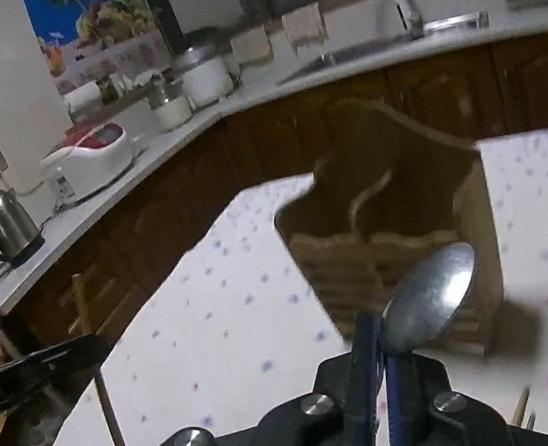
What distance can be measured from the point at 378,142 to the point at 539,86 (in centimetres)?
108.9

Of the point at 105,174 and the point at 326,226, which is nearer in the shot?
the point at 326,226

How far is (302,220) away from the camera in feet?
1.056

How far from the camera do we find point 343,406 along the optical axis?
82 millimetres

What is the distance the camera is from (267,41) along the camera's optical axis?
193.3 centimetres

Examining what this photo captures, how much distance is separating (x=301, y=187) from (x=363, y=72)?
2.514ft

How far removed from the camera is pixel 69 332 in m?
1.033

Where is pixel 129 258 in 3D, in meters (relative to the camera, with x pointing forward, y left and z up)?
(1.247, 0.469, -0.110)

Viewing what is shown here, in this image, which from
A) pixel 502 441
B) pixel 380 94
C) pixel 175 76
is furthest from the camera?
pixel 175 76

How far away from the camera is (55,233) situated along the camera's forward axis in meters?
1.171

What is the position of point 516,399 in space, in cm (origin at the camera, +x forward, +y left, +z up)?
(22.3, -15.9, -12.4)

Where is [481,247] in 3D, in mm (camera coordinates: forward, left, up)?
(243, -136, -17)

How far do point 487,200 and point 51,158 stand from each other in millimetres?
1394

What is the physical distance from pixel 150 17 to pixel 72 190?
144.6 centimetres

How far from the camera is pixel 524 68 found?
1.009m

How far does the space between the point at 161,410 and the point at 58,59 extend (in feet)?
6.308

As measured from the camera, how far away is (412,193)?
0.293 metres

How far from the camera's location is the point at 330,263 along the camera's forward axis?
30.3 centimetres

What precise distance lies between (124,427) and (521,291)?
0.426 meters

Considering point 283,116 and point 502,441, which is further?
point 283,116

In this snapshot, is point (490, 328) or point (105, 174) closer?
point (490, 328)

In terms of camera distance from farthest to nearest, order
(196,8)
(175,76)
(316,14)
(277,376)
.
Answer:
(196,8) > (175,76) > (316,14) > (277,376)

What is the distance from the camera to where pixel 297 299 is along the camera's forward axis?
1.463 feet
